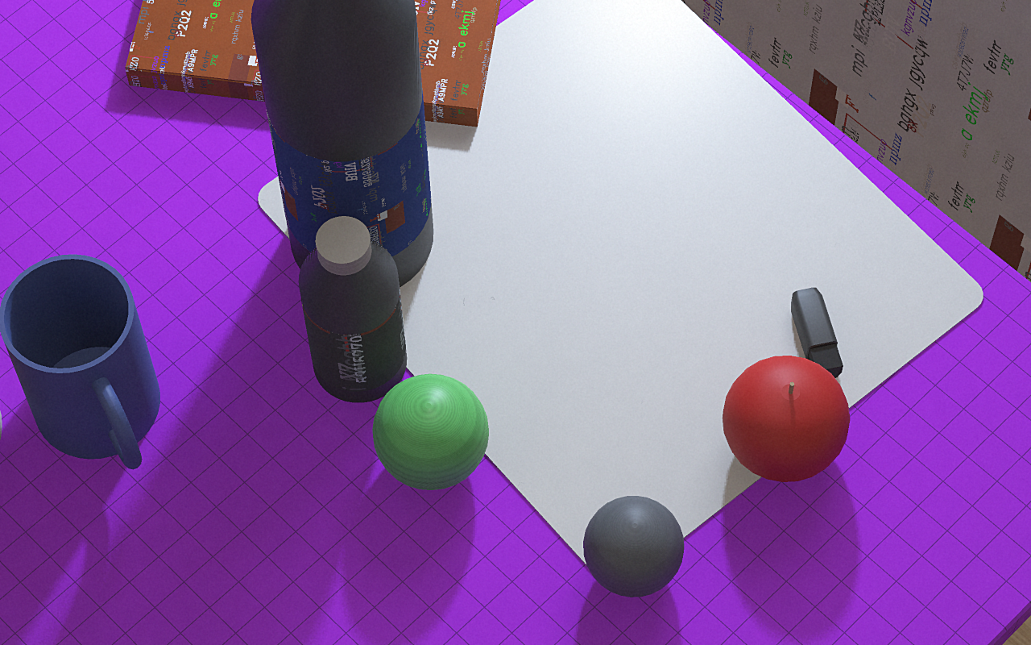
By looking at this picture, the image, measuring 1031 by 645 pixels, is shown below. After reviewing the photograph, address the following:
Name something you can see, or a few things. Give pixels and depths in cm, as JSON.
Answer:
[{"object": "ball", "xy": [430, 431], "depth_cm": 145.0}, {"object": "mug", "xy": [75, 331], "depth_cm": 152.7}]

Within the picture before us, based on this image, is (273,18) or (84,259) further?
(84,259)

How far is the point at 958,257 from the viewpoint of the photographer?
1574 millimetres

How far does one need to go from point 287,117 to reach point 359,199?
80 mm

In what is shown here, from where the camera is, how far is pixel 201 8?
164.3cm

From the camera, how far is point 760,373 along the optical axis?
146.7 cm

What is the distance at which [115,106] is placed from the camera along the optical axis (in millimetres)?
1633

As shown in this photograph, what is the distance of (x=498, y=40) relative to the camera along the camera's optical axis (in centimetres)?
165.2

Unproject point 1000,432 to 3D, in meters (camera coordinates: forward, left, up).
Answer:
(1.517, -0.284, -0.064)

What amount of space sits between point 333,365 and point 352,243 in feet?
0.342

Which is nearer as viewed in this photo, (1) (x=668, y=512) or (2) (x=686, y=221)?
(1) (x=668, y=512)

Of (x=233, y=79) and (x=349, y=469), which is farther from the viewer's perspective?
(x=233, y=79)

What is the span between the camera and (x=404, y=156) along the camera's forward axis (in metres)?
1.452

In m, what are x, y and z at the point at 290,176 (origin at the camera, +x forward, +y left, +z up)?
(1.467, 0.127, 0.083)

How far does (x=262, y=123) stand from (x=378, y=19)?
29.0cm

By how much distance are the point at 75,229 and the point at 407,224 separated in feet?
0.726

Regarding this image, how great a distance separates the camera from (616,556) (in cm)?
142.7

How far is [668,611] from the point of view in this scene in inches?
57.74
